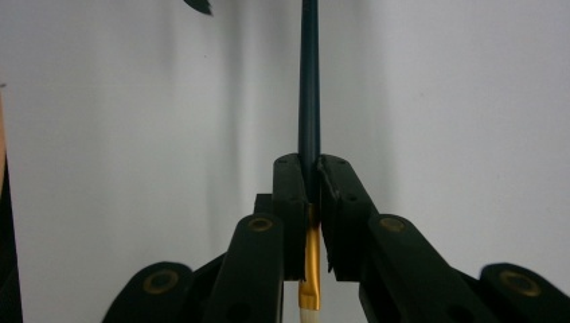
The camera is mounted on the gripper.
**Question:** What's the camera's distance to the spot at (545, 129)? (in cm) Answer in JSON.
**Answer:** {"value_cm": 19.7}

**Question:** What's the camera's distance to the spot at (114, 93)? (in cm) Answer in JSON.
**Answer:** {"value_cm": 14.1}

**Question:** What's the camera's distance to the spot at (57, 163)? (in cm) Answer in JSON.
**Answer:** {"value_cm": 13.6}

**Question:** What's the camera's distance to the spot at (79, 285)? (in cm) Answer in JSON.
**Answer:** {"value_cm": 13.8}

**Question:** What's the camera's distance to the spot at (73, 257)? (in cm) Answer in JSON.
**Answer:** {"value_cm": 13.7}

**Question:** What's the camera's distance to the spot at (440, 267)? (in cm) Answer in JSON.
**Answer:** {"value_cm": 5.6}

